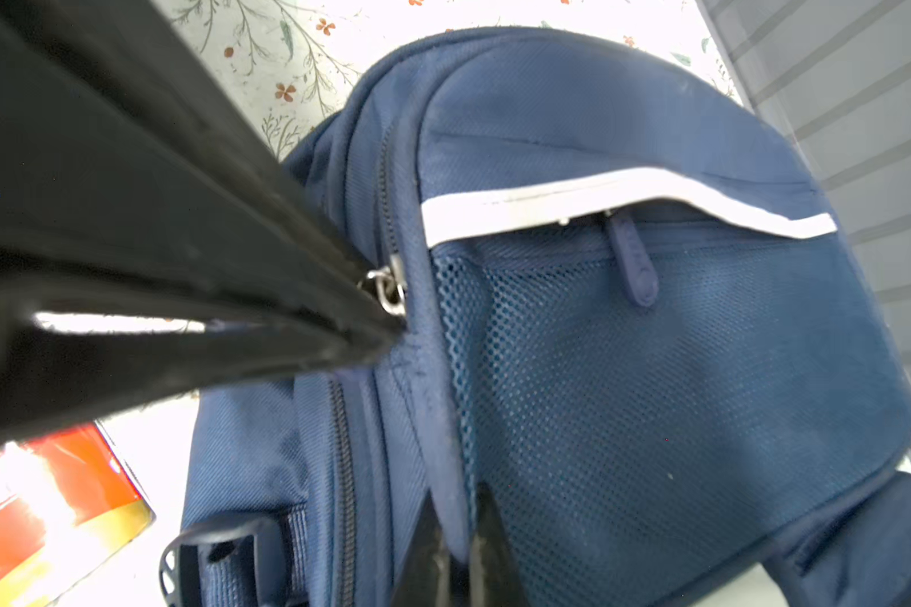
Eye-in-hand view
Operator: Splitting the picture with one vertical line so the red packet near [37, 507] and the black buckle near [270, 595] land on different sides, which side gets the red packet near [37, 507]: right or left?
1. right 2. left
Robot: 2. left
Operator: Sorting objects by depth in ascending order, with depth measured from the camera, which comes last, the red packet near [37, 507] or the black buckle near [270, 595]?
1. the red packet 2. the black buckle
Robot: 1. the red packet
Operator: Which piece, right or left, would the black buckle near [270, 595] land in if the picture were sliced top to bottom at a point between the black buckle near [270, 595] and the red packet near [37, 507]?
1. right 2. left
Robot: 1. right
